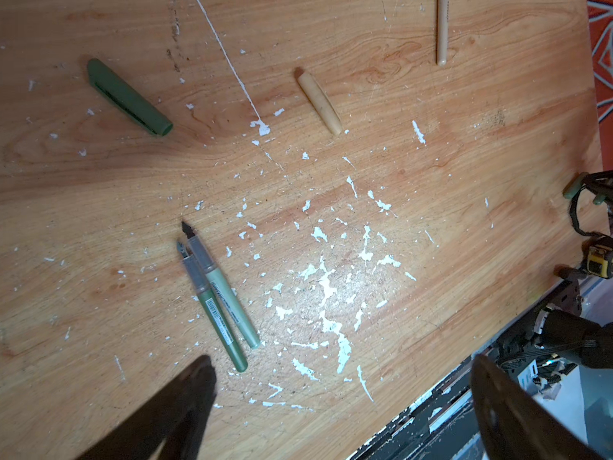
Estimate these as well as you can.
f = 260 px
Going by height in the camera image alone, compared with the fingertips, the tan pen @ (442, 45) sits higher.
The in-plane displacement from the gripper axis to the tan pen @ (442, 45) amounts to 11.9 cm to the right and 12.4 cm up.
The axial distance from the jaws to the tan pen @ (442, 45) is 28.7 cm.
